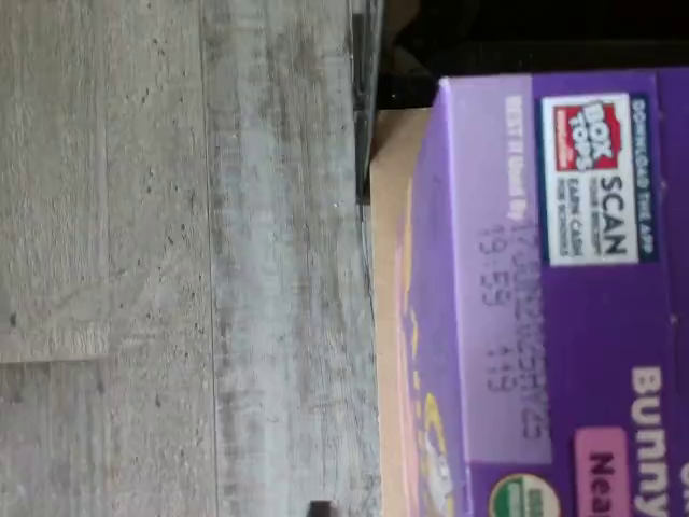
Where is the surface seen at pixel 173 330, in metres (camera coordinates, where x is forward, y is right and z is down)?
(0.364, -0.101, 0.034)

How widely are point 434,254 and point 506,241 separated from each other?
0.93 inches

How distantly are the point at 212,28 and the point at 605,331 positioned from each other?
1.119 ft

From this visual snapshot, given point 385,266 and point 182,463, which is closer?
point 385,266

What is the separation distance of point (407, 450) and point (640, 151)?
0.13 meters

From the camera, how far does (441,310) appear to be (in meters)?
0.11

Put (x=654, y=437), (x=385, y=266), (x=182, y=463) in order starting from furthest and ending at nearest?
(x=182, y=463) > (x=385, y=266) > (x=654, y=437)

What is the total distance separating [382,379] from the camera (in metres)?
0.30

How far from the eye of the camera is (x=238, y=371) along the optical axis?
1.192ft

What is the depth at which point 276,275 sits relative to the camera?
368 mm

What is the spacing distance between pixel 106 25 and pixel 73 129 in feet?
0.21

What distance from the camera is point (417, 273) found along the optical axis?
0.482 ft

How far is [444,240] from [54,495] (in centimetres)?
33.4

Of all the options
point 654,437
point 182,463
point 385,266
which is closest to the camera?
point 654,437

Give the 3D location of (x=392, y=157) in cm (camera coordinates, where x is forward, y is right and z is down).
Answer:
(29.9, 1.8, -5.2)

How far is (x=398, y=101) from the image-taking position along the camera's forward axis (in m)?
0.29

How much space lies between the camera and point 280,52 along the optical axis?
0.38m

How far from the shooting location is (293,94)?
376mm

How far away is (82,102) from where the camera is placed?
37.2 cm

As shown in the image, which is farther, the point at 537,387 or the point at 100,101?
the point at 100,101

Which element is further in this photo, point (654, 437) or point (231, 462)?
point (231, 462)

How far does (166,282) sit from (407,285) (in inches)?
8.85

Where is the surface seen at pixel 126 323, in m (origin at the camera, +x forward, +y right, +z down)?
(0.364, -0.127, 0.030)
